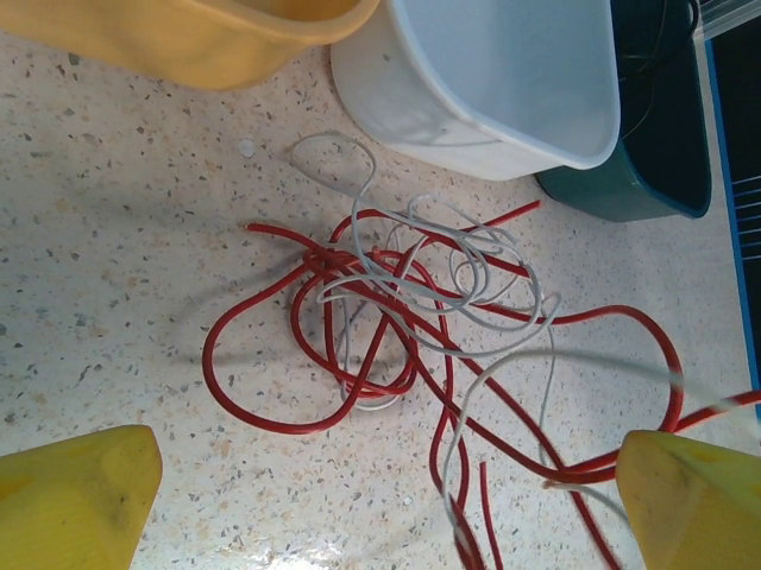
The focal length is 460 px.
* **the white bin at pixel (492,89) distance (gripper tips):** 10 in
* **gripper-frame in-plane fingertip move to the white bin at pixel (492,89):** 3 in to the right / 2 in up
